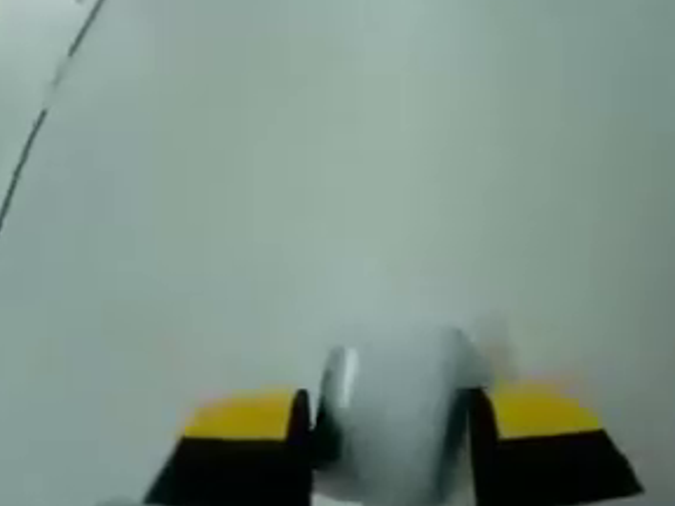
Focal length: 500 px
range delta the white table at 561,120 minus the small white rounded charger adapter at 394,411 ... 0.059 meters.
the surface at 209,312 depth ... 0.189 meters.
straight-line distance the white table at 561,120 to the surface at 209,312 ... 0.151 meters.
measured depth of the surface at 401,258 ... 0.167 meters.
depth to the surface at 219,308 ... 0.188 meters.
